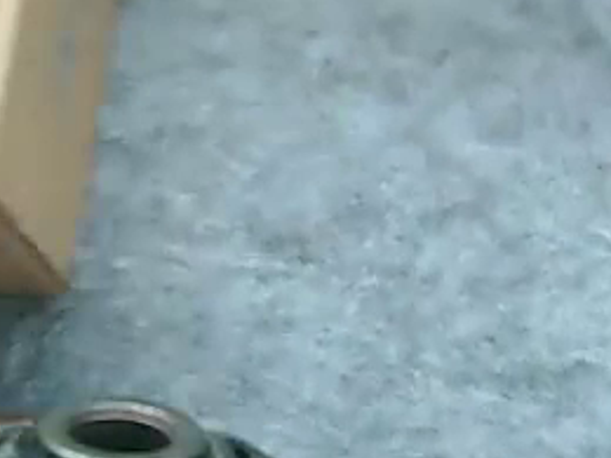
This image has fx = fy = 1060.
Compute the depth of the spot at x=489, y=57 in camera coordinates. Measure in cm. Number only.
23.5
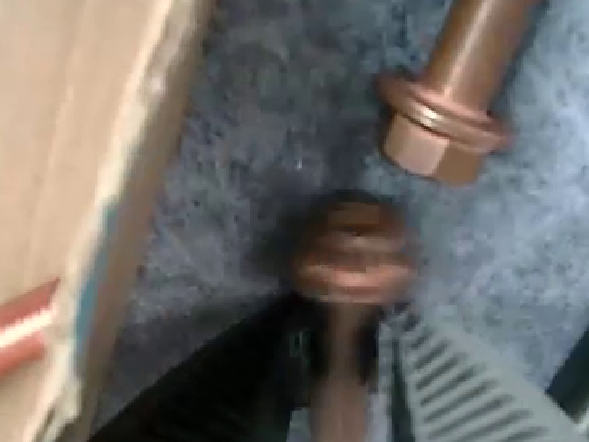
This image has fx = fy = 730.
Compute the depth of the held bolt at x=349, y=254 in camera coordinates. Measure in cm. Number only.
10.0
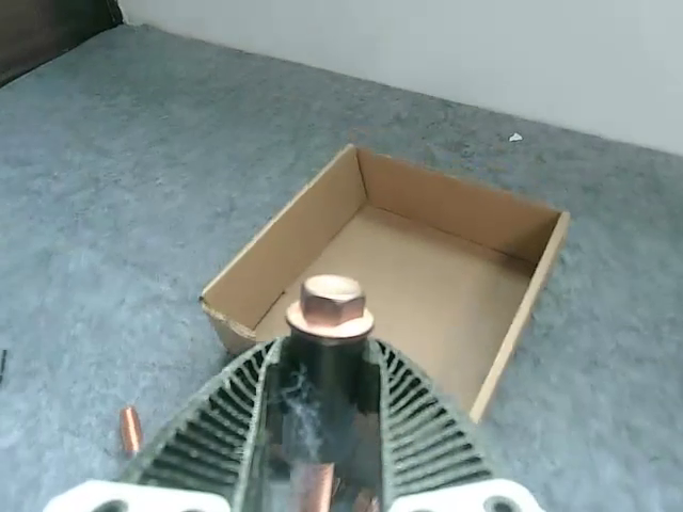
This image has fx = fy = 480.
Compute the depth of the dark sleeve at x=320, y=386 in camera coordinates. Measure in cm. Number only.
11.3
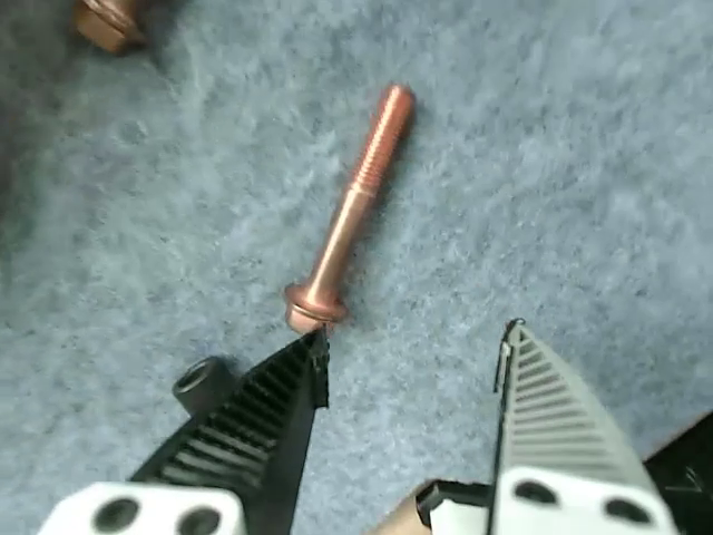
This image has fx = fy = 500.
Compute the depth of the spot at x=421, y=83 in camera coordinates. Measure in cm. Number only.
13.5
